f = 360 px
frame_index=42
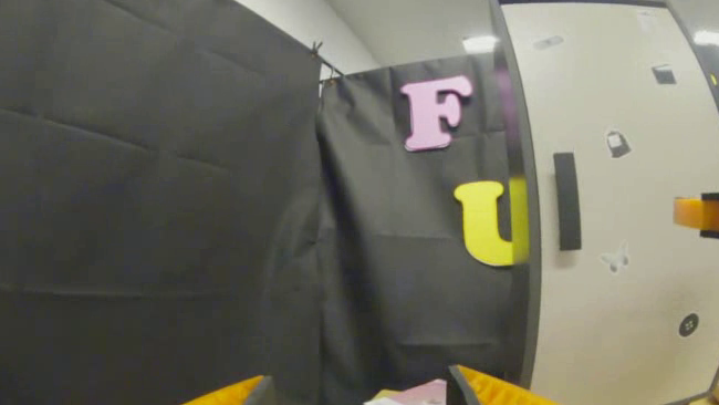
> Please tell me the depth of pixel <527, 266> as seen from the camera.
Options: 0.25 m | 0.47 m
0.47 m
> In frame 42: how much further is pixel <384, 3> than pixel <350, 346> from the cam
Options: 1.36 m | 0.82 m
1.36 m
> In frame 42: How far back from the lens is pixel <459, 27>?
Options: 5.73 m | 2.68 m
2.68 m
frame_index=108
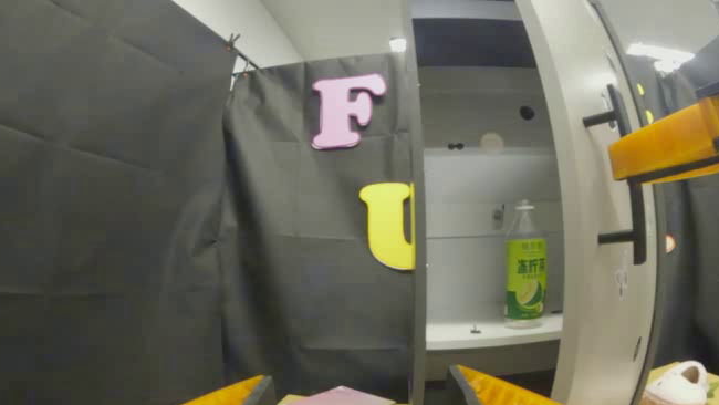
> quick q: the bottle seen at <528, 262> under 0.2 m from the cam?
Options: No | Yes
No
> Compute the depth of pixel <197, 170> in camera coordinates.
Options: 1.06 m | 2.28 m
1.06 m
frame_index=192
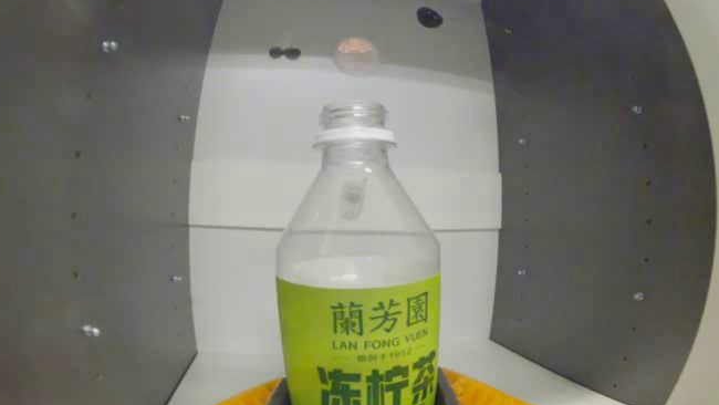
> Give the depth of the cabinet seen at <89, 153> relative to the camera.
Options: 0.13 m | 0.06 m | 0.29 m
0.13 m
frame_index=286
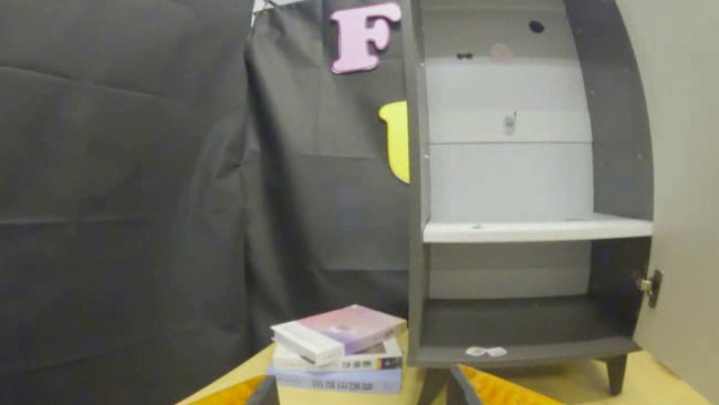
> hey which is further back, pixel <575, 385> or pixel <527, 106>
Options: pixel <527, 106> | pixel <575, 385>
pixel <527, 106>
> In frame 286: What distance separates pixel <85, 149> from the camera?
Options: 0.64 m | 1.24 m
0.64 m
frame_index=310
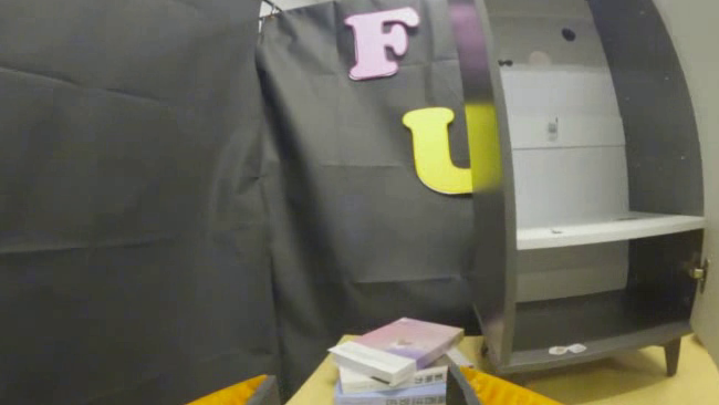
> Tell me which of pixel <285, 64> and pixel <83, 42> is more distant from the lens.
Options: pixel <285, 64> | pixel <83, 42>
pixel <285, 64>
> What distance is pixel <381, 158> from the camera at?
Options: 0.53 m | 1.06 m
1.06 m
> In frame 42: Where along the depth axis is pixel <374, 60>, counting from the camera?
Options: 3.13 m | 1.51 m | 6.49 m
3.13 m
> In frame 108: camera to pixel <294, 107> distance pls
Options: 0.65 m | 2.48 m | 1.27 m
1.27 m
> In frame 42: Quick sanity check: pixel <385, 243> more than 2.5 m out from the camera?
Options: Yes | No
No
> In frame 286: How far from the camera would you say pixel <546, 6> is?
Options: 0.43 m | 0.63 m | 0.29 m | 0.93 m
0.63 m
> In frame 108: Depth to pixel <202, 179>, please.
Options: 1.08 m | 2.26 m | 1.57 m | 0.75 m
1.08 m
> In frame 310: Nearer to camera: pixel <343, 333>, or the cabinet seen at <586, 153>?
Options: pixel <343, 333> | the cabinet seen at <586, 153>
the cabinet seen at <586, 153>
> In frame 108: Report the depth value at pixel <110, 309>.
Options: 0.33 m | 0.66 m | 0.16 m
0.66 m
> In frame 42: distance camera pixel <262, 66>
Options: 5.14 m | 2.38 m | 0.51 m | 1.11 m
1.11 m
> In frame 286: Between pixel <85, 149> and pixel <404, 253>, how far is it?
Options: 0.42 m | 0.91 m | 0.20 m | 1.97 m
0.91 m
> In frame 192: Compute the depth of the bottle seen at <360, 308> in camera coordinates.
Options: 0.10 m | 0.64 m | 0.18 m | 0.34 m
0.10 m
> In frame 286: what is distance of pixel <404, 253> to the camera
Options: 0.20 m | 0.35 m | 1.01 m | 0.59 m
1.01 m
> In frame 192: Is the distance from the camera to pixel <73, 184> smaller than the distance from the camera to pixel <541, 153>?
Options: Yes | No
Yes
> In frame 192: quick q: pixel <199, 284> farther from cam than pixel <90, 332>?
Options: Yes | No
Yes
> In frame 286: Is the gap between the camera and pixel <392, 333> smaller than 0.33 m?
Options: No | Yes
No
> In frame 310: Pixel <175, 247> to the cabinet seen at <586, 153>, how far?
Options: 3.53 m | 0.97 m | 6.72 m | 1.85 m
0.97 m
